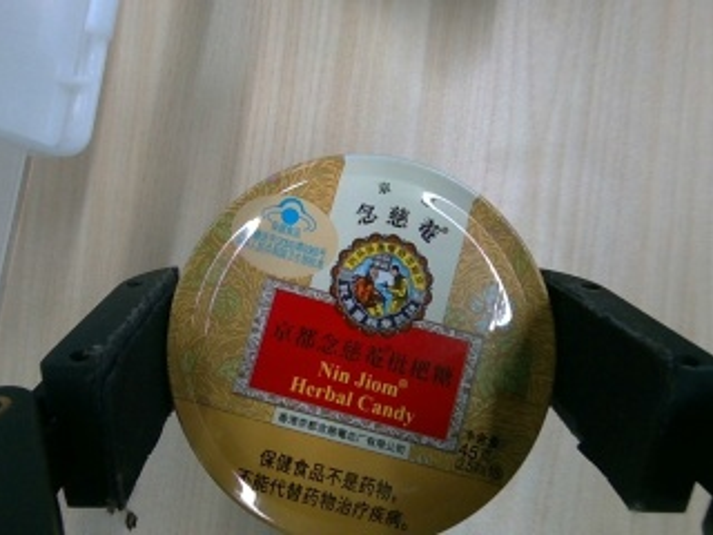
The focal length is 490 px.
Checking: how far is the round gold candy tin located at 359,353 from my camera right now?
About 80 millimetres from the camera.
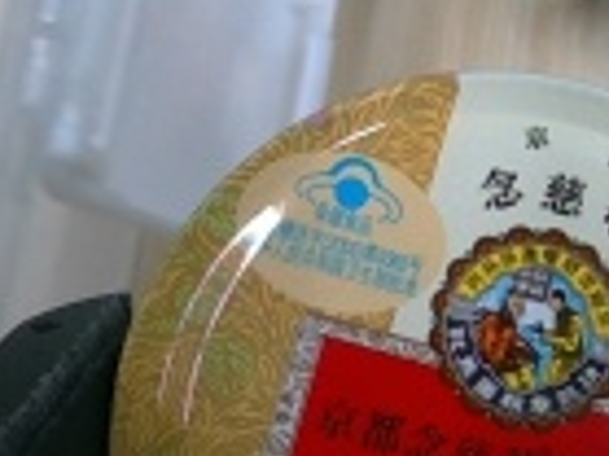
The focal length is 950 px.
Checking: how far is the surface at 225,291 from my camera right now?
About 82 millimetres from the camera.
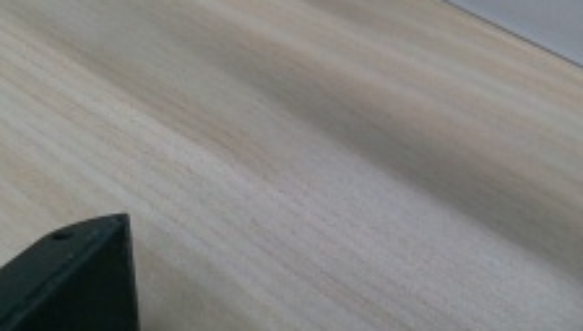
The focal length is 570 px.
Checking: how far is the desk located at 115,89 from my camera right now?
About 129 millimetres from the camera.
